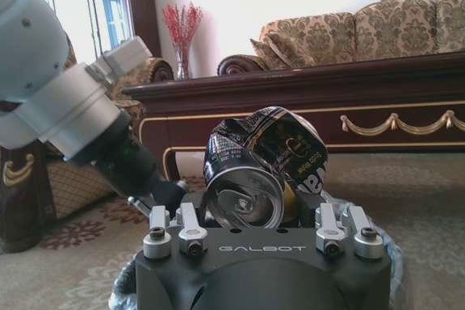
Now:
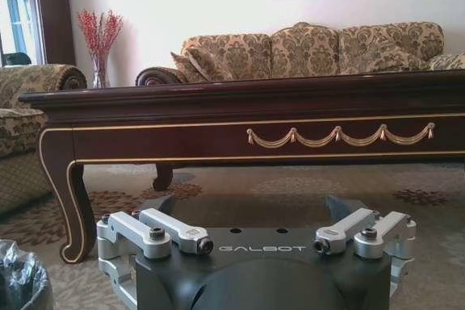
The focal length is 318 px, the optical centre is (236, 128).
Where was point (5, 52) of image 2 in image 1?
[103, 49]
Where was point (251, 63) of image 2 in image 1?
[333, 45]
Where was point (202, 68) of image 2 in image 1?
[282, 53]
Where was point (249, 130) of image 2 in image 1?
[342, 117]
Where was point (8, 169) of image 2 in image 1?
hidden
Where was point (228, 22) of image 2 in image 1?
[307, 3]
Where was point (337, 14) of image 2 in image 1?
out of view
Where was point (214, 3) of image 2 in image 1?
out of view
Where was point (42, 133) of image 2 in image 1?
[141, 122]
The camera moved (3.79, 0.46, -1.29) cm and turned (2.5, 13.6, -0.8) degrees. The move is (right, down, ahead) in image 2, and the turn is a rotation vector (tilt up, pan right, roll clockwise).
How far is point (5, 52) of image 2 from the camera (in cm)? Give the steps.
Same point in image 1: (103, 49)
Lens distortion: small
With the camera's turn undone = (103, 49) rotated by (-2.5, -13.6, 0.8) degrees = (6, 51)
Disparity in x = 6 - 5 = 1 px, too small to triangulate
Estimated depth ~ 274.0 cm
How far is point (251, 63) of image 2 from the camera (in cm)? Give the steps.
Same point in image 1: (333, 45)
Lens distortion: small
With the camera's turn undone = (333, 45) rotated by (-2.5, -13.6, 0.8) degrees = (255, 64)
Disparity in x = 255 - 251 = 4 px, too small to triangulate
Estimated depth ~ 249.3 cm
